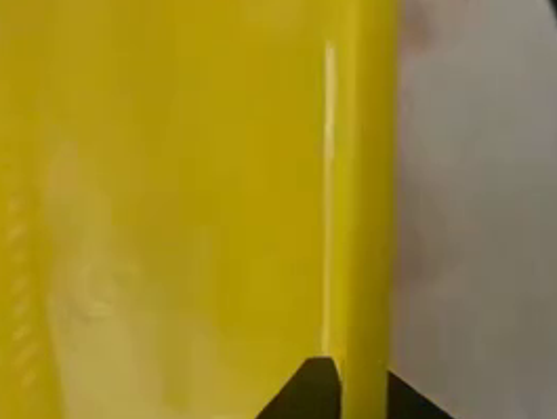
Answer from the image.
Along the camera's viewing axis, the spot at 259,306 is 8 inches out.
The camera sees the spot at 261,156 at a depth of 7 inches.
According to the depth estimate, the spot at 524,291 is 8 inches from the camera.
